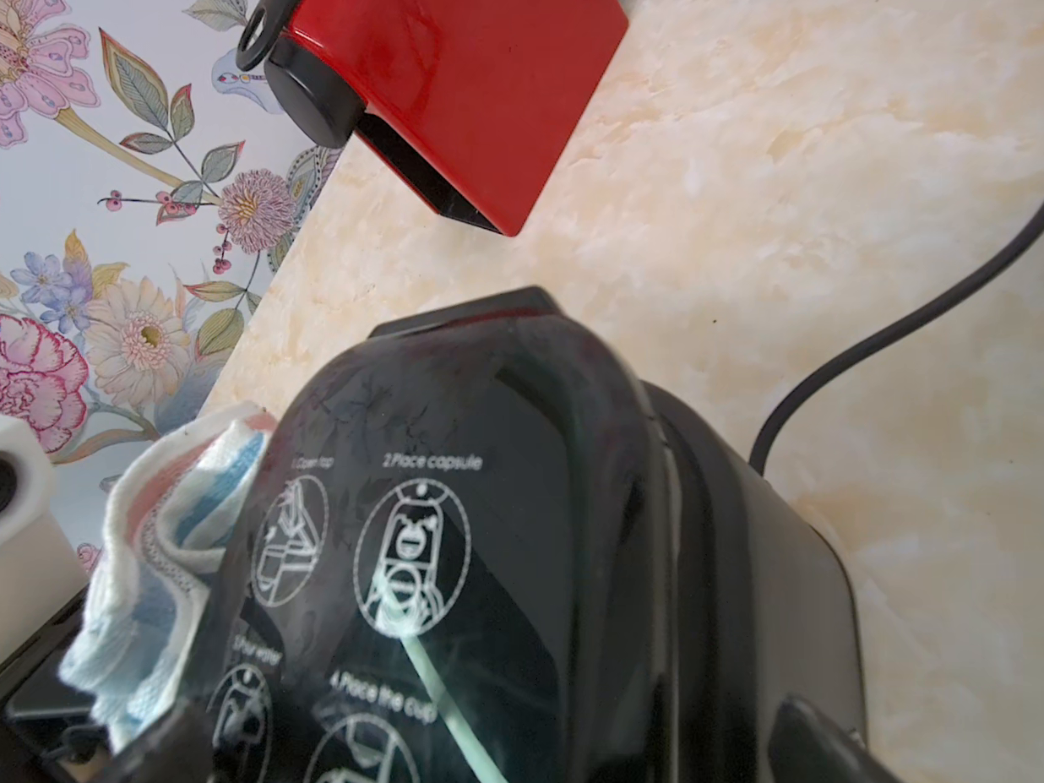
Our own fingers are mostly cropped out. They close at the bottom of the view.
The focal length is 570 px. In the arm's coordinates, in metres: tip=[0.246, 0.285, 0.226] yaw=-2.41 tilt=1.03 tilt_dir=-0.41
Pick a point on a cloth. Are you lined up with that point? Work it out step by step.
Cloth: pixel (156, 562)
Where the gripper would land if lowered straight down: (494, 738)
Error right in the image ≈ -0.091 m
Error up in the image ≈ 0.033 m
Image right, in the arm's axes = (cos(yaw), sin(yaw)) = (cos(-2.41), sin(-2.41)) = (-0.744, -0.668)
Image up, in the arm's axes = (-sin(yaw), cos(yaw)) = (0.668, -0.744)
Move = error right * image right + error up * image up = -0.091 * (-0.744, -0.668) + 0.033 * (0.668, -0.744) = (0.090, 0.036) m
Target = tip + move = (0.246, 0.285) + (0.090, 0.036) = (0.336, 0.321) m
Distance to move = sqrt(0.090^2 + 0.036^2) = 0.097 m
Lined up (within 0.02 m)? 0.097 >= 0.02, so no
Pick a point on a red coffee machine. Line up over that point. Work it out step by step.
Red coffee machine: pixel (470, 79)
Where the gripper would land if lowered straight down: (494, 738)
Error right in the image ≈ -0.097 m
Error up in the image ≈ 0.348 m
Image right, in the arm's axes = (cos(yaw), sin(yaw)) = (cos(-2.41), sin(-2.41)) = (-0.744, -0.668)
Image up, in the arm's axes = (-sin(yaw), cos(yaw)) = (0.668, -0.744)
Move = error right * image right + error up * image up = -0.097 * (-0.744, -0.668) + 0.348 * (0.668, -0.744) = (0.305, -0.194) m
Target = tip + move = (0.246, 0.285) + (0.305, -0.194) = (0.551, 0.091) m
Distance to move = sqrt(0.305^2 + (-0.194)^2) = 0.361 m
Lined up already (within 0.02 m)? 0.361 >= 0.02, so no
